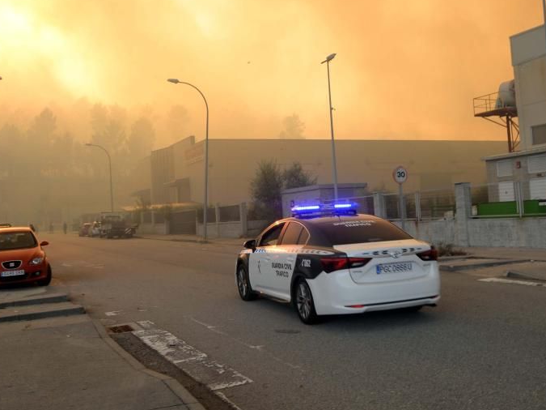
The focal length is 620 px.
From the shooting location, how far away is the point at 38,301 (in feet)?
41.0

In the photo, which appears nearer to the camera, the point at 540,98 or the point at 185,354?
the point at 185,354

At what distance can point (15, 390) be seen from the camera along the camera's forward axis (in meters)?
5.99

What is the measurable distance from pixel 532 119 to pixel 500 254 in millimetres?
26099

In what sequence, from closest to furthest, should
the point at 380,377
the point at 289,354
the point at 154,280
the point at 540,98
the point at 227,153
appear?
the point at 380,377
the point at 289,354
the point at 154,280
the point at 540,98
the point at 227,153

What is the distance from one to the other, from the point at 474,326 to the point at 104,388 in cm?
469

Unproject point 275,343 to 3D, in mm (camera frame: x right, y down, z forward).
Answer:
(32, 1688, 7691)

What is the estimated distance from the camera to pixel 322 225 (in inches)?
357

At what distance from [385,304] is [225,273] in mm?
9408

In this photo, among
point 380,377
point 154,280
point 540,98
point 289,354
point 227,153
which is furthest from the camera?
point 227,153

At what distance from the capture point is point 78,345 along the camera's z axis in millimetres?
8074

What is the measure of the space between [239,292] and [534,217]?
42.5 ft

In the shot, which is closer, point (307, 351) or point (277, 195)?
point (307, 351)

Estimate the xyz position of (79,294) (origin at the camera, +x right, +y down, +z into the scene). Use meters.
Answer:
(-4.25, 1.96, 13.96)

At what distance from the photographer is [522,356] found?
6323mm

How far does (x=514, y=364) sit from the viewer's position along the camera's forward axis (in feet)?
19.9

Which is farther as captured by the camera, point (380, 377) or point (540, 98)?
point (540, 98)

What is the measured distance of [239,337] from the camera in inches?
325

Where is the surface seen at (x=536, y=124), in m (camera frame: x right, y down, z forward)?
(17.91, -5.46, 41.79)

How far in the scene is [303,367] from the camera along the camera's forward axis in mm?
6478

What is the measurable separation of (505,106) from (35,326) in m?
43.4

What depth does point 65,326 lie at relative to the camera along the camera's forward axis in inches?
378

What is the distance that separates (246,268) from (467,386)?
623 cm
